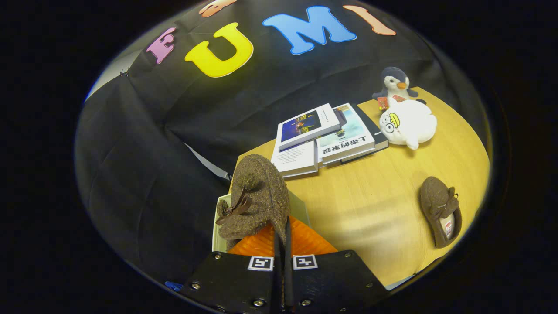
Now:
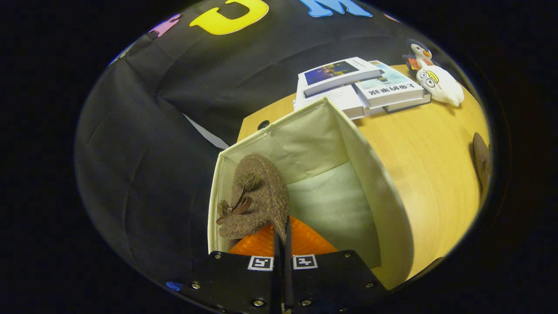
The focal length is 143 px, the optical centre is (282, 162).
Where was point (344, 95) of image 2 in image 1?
[304, 153]
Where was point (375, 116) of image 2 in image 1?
[330, 167]
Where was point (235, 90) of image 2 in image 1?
[231, 131]
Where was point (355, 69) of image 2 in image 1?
[319, 124]
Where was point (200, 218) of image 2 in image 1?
[202, 234]
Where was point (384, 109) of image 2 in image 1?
[339, 160]
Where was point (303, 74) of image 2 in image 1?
[282, 125]
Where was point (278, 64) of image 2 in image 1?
[264, 111]
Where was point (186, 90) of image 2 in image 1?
[190, 127]
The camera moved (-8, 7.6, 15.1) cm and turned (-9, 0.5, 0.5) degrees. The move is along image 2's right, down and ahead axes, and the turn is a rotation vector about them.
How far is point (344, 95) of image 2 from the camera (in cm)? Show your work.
In image 1: (304, 153)
Lens distortion: too large to triangulate
Depth: about 27.8 cm
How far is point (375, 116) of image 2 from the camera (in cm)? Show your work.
In image 1: (330, 167)
Lens distortion: too large to triangulate
Depth: about 27.9 cm
